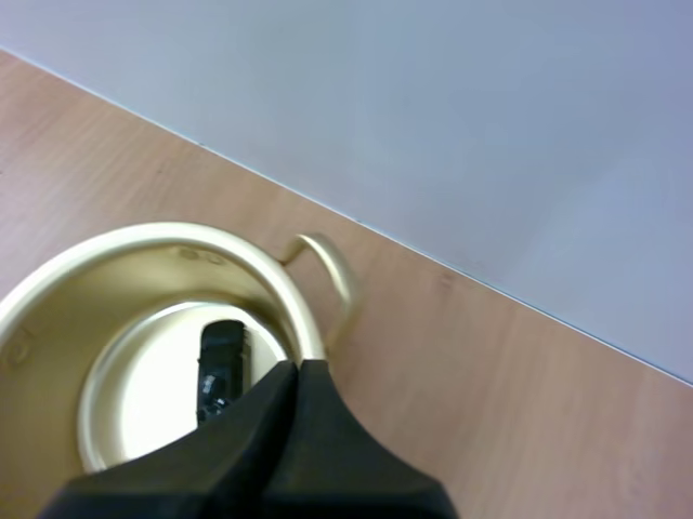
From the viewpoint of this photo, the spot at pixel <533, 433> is 0.242 m away.
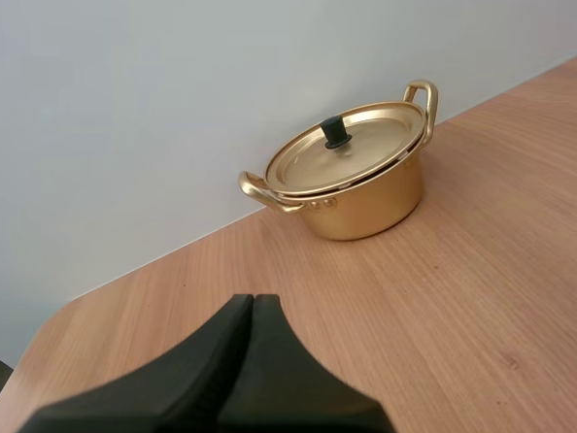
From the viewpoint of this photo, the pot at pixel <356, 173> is 0.313 m away.
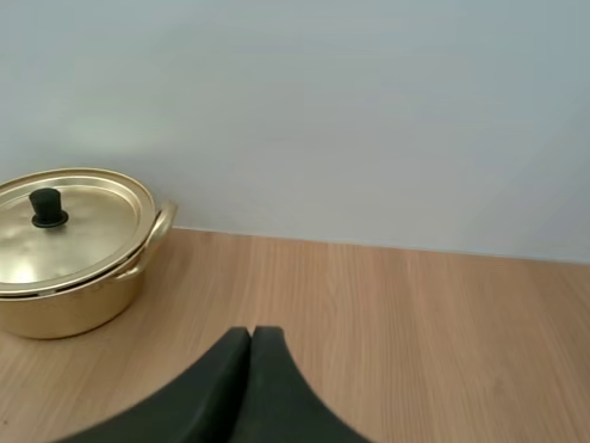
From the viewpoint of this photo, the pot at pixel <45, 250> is 0.362 m away.
